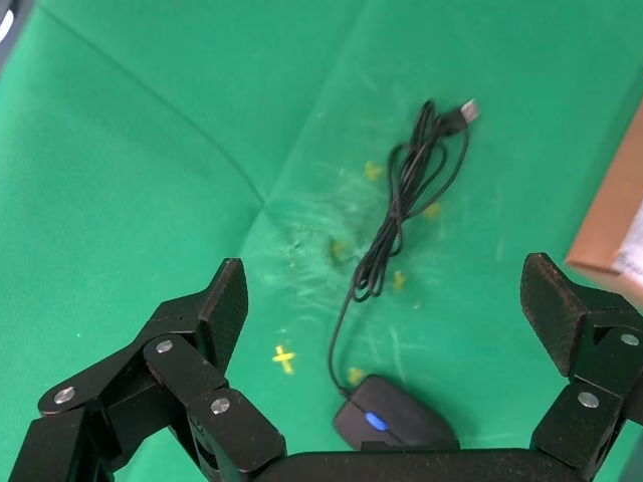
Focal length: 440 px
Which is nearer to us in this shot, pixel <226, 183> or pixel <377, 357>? pixel <226, 183>
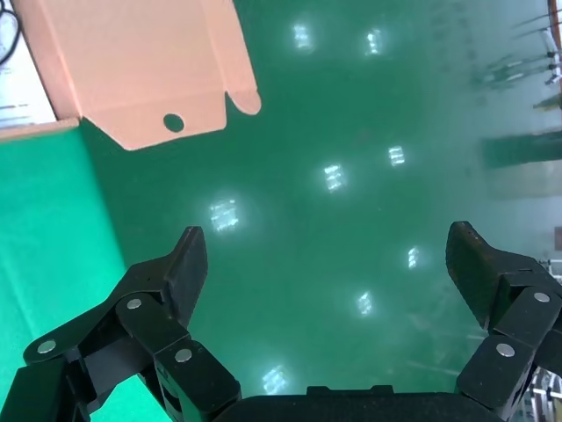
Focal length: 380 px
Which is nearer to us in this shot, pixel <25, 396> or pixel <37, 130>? pixel <25, 396>
